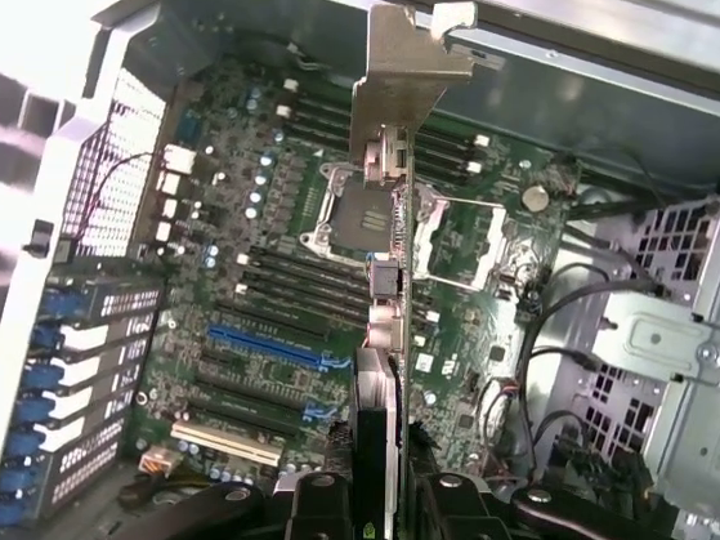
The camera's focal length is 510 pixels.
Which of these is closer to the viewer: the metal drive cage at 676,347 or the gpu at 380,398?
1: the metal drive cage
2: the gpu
2
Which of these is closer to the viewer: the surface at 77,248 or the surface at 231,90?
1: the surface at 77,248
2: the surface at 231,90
1
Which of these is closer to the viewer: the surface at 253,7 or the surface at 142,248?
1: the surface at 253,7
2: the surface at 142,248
1
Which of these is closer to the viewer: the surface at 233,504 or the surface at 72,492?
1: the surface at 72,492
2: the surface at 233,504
2
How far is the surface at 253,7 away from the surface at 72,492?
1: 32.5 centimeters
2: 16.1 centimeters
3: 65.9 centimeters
1
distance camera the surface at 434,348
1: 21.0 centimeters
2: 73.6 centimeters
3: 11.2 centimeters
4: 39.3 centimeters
4
